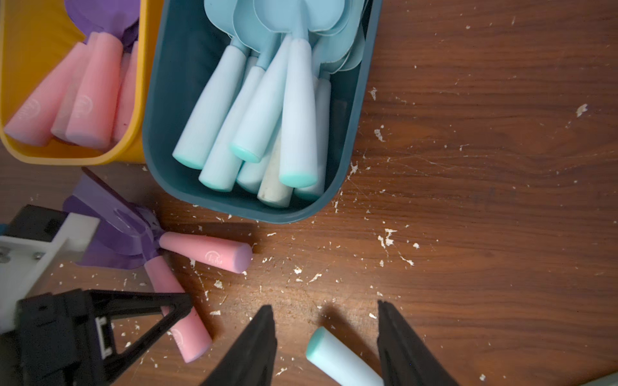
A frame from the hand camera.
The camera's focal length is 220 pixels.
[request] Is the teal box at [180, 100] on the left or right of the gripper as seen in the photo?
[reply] left
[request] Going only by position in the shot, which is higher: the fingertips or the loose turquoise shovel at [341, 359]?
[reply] the fingertips
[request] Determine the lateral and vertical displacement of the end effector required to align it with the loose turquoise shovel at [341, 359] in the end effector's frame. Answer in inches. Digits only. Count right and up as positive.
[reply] [0.8, -4.5]
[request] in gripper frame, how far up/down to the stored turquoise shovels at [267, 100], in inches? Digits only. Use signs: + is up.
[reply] 2.9
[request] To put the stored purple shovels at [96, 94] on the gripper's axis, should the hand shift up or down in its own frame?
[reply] up
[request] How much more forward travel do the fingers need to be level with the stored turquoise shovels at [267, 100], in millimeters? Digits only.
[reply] 129
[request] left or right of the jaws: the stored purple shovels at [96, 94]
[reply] left
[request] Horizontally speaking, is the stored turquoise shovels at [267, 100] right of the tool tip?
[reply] no
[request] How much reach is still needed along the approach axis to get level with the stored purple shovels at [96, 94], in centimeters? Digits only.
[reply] 16.9
